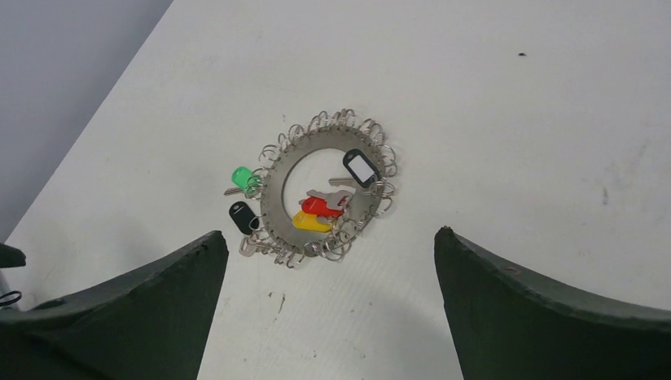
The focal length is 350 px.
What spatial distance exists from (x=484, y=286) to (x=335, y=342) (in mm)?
211

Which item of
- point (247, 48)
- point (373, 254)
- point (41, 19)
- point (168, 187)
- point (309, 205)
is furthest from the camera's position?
point (41, 19)

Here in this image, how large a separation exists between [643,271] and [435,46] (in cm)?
25.8

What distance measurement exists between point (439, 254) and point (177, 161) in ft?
1.43

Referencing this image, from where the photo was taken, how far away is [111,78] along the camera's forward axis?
72.9cm

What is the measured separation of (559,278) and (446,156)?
12.5 centimetres

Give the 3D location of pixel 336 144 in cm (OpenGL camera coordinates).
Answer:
(0.1, 4.7, -36.4)

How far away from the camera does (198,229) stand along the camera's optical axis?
411 mm

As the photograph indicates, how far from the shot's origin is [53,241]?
1.828ft

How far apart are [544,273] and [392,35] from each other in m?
0.29

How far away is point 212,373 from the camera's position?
1.062 feet

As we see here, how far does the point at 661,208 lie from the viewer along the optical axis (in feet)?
0.72

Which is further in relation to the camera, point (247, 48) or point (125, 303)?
point (247, 48)

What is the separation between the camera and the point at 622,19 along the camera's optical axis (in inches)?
11.06

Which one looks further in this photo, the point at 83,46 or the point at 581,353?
the point at 83,46

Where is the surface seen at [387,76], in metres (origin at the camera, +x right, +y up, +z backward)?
(0.055, 0.120, -0.373)

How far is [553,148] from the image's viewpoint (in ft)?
0.87

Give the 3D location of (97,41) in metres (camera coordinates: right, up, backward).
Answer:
(-0.473, 0.294, -0.692)

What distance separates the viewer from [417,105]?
0.34 metres

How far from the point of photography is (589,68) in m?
0.28

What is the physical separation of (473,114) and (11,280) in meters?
0.74

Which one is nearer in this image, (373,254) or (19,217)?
(373,254)

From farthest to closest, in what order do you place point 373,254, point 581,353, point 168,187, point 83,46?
point 83,46 → point 168,187 → point 373,254 → point 581,353
